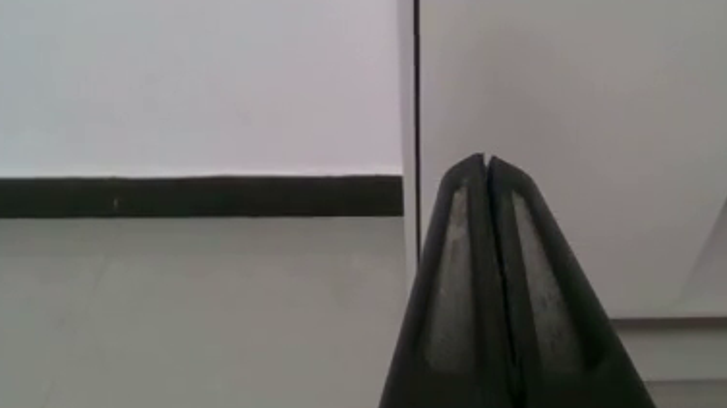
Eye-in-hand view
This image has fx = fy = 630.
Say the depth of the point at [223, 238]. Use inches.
28.0
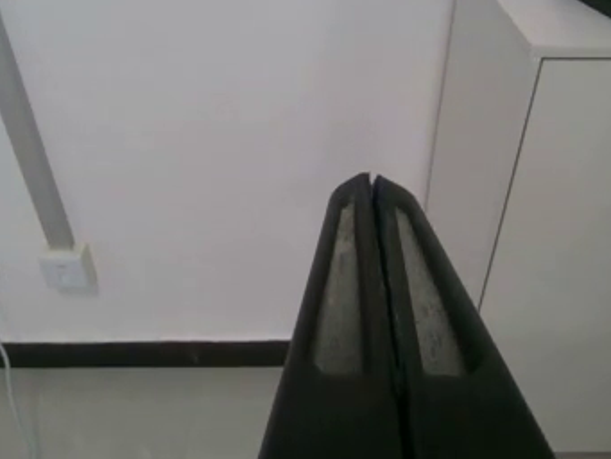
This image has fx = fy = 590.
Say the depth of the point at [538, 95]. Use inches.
15.5
